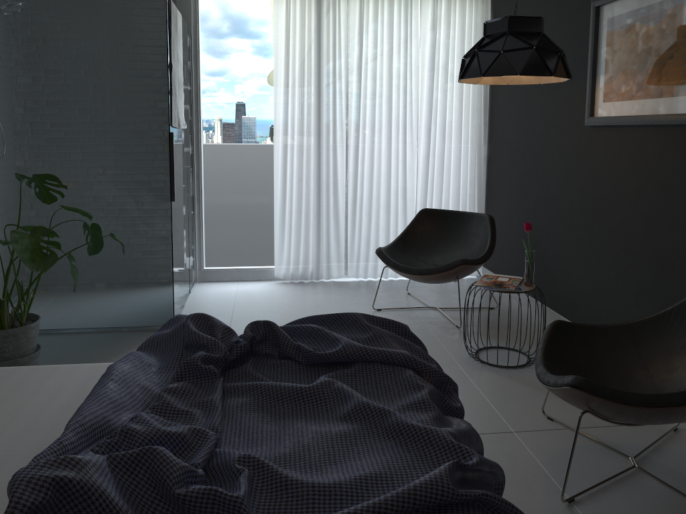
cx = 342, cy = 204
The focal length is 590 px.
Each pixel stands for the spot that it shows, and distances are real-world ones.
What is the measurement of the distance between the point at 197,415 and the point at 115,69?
264 centimetres

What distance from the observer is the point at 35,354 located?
3.10 metres

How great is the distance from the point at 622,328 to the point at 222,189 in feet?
11.1

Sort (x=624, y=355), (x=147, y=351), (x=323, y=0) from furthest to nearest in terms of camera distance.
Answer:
(x=323, y=0) → (x=624, y=355) → (x=147, y=351)

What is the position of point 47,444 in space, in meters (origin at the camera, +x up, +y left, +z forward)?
(-0.65, 0.80, 1.60)

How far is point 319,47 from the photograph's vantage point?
15.8ft

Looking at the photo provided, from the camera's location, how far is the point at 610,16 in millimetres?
3291

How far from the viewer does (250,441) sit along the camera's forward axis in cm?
150

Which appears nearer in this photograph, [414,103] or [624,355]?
[624,355]

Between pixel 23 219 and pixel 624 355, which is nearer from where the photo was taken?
pixel 624 355

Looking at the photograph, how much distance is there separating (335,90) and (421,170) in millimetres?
1021

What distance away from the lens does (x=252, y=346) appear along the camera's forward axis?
1.96m

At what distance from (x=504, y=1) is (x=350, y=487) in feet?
14.3

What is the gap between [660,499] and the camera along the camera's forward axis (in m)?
2.10

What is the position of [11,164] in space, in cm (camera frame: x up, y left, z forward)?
(24, 202, 359)

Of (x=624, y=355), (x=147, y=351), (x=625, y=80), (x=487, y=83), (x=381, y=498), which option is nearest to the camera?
(x=381, y=498)

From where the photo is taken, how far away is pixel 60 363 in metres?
3.26

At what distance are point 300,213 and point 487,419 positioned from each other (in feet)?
8.74

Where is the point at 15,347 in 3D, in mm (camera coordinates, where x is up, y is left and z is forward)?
(-728, 1671, 3015)

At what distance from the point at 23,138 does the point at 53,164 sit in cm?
23

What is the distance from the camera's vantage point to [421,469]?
1.33 meters

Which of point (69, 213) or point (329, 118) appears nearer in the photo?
point (69, 213)

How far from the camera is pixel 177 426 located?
145 cm
